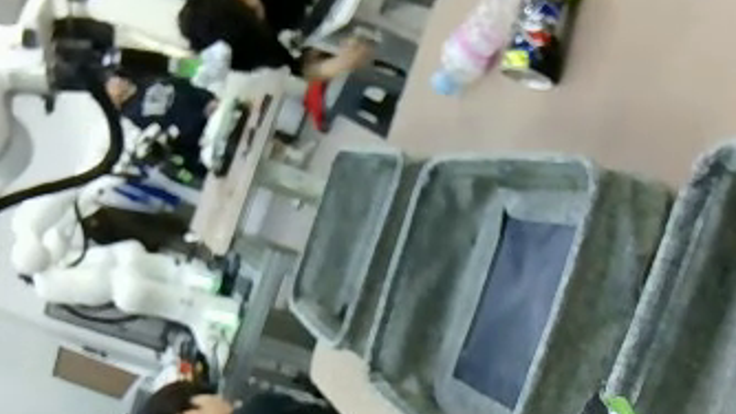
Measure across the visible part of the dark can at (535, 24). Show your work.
Actual size ≈ 5.0 cm
Edges: (516, 19), (567, 34)
Size in the image = √((567 - 516)² + (34 - 19)²) = 53 px
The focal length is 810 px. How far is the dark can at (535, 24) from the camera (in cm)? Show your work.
Distance = focal length · actual size / size in the image = 810 · 5.0 / 53 = 76.4 cm
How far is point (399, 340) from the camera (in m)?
0.740
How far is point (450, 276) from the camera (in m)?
0.752
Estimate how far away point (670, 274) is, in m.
0.396
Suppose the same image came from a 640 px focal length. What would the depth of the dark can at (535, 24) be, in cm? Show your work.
Distance = focal length · actual size / size in the image = 640 · 5.0 / 53 = 60.4 cm
